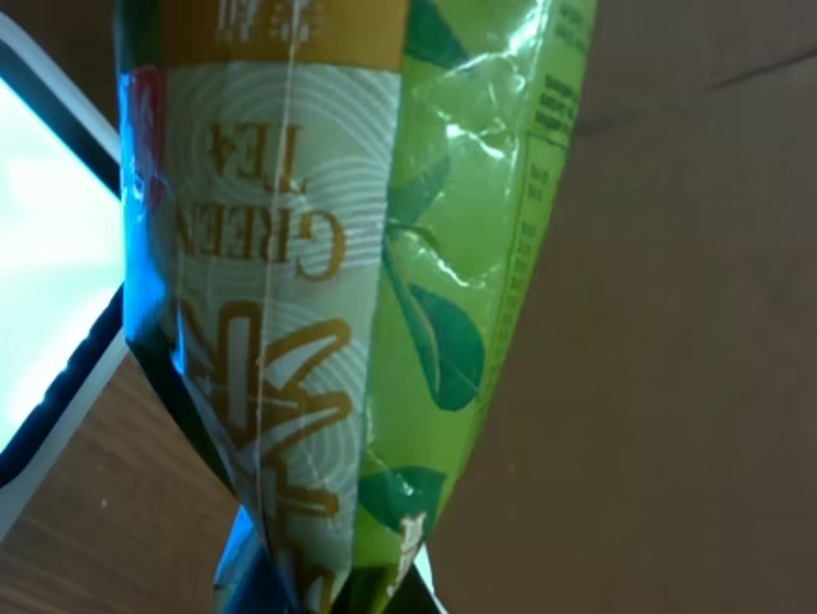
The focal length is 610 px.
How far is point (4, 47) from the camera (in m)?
0.13
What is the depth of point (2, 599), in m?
0.19
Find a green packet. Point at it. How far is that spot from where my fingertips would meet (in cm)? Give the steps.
Where the fingertips would meet: at (329, 557), depth ≈ 9.5 cm
Green packet: at (346, 128), depth ≈ 6.1 cm
Forward = object depth − fingertip depth = 6.1 − 9.5 = -3.4 cm
Right of the fingertips ≈ 0.2 cm
Down from the fingertips ≈ -5.5 cm
Distance = √(forward² + right² + down²) = √((-3.4)² + 0.2² + (-5.5)²) = 6.5 cm
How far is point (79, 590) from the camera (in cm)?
21.3
